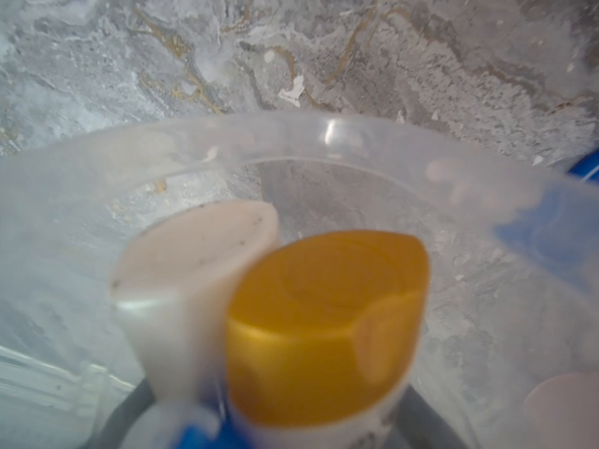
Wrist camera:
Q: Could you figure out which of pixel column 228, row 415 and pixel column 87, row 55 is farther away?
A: pixel column 87, row 55
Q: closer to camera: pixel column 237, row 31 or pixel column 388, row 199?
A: pixel column 237, row 31
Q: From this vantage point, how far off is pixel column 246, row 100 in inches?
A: 5.0 in
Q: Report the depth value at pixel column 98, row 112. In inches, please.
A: 4.6 in
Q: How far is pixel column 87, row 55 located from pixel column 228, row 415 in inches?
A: 5.9 in
